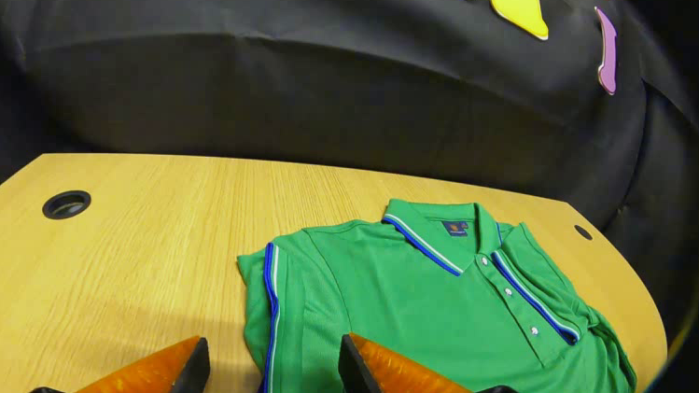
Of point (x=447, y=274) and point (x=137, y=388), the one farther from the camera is point (x=447, y=274).
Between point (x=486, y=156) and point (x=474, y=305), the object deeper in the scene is point (x=486, y=156).
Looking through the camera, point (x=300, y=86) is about 33.4 cm away.
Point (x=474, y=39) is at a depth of 34.8 cm.
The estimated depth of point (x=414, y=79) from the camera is 36.3 cm.
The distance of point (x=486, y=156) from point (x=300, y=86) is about 32.5 cm.
